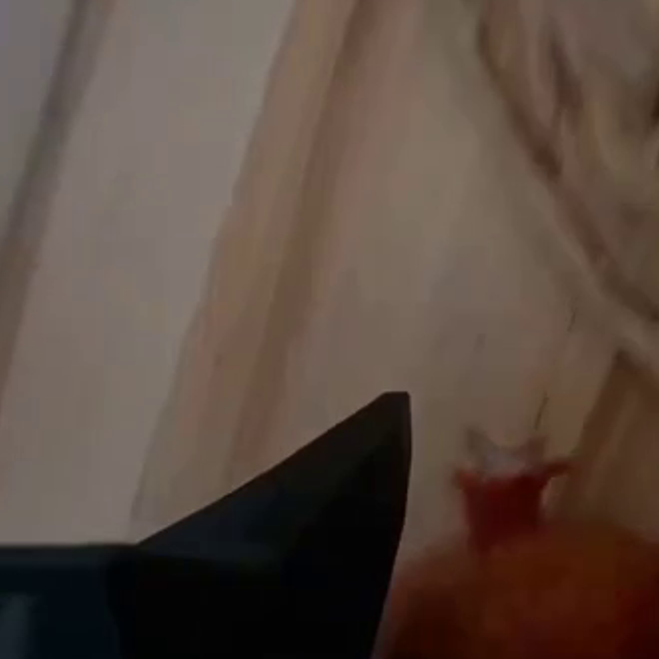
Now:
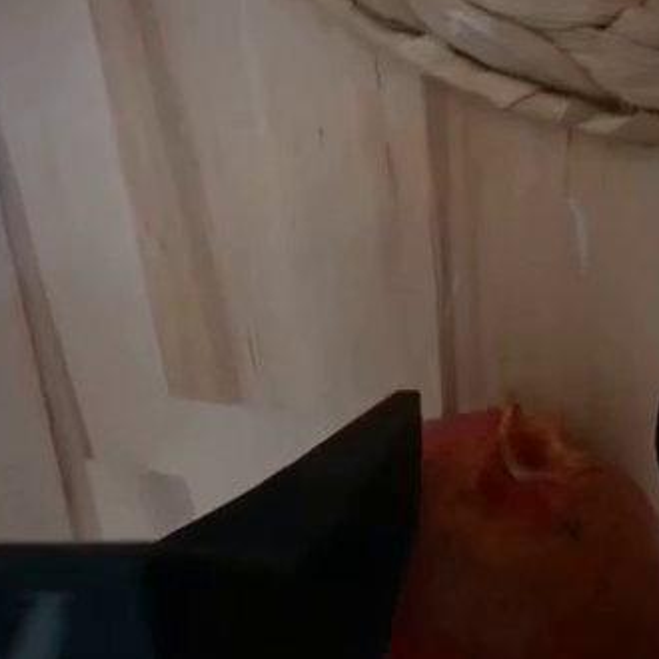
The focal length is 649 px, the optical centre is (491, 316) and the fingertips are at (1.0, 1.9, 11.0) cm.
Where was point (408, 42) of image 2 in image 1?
[640, 326]
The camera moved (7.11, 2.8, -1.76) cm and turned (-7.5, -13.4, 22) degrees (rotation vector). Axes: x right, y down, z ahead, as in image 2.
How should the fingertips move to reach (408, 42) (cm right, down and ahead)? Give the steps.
In image 1: (640, 326)
Lens distortion: small
Without the rotation = (640, 326) rotated by (7.5, 13.4, -22) degrees = (786, 146)
Parallax in x = 786 - 408 = 378 px
Pixels from centre = 786 - 491 = 295 px
Depth = (focal length * move right - pixels from centre * move ahead) / parallax = (649 * 7.11 - 295 * (-1.76)) / 378 = (4614.39 - (-519.2)) / 378 = 5133.59 / 378 = 13.6 cm
Right of the camera = (x - centre x) * depth / focal length = (408 - 491) * 13.6 / 649 = -1.7 cm
Down from the camera = (y - centre y) * depth / focal length = (42 - 316) * 13.6 / 649 = -5.7 cm
Offset = (right, down, depth) - fingertips = (-1.7, -5.7, 13.6) - (1.0, 1.9, 11.0) = (-2.7, -7.6, 2.6) cm
Between the fingers? no
